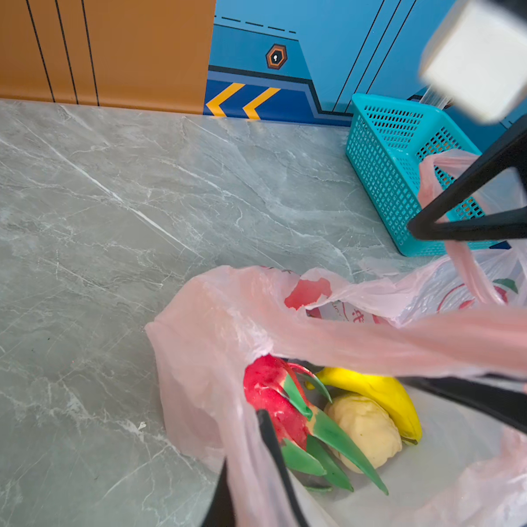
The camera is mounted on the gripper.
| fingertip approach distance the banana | 16.3 cm |
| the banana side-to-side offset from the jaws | right by 14.3 cm |
